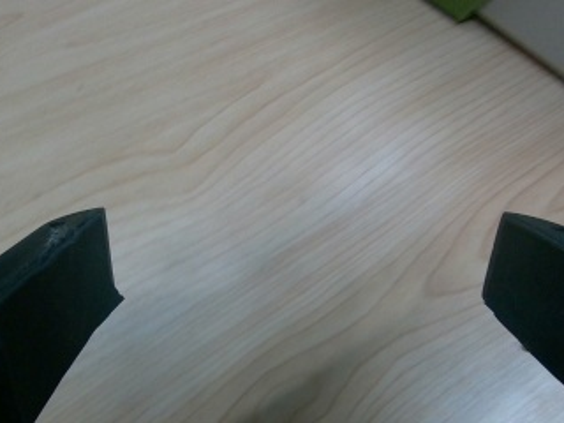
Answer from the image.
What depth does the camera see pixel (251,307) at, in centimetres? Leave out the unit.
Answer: 14.6
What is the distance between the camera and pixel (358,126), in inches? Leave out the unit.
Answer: 7.4
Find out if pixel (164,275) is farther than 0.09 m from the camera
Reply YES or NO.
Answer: YES
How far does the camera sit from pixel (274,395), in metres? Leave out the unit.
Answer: 0.131
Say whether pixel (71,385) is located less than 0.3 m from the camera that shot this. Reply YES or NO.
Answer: YES
